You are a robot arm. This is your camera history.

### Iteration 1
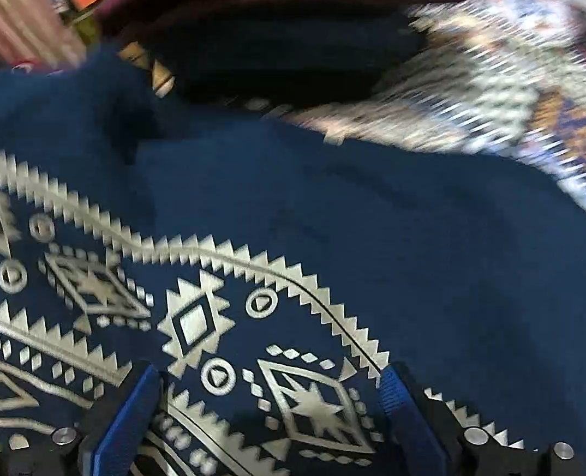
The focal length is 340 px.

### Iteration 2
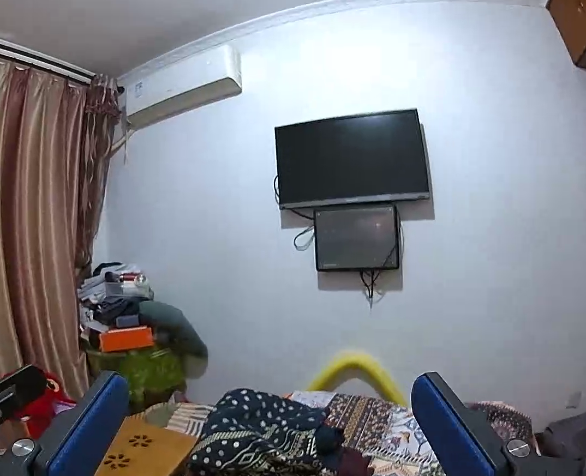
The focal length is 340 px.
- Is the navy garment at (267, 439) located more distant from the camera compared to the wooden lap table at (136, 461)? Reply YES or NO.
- NO
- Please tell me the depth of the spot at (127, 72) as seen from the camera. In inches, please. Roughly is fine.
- 81 inches
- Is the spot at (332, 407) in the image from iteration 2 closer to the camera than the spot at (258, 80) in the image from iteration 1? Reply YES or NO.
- NO
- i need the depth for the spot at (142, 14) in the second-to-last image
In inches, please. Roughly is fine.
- 8 inches
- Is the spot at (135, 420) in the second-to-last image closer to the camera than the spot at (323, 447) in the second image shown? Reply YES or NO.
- YES
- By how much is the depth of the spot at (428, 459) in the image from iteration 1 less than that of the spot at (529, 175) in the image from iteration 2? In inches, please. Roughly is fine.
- 49 inches
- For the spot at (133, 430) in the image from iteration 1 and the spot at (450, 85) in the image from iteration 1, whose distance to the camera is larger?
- The spot at (450, 85) in the image from iteration 1
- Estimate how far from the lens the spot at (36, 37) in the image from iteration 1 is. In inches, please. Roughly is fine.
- 41 inches
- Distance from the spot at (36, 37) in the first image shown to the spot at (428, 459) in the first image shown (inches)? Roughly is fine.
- 74 inches
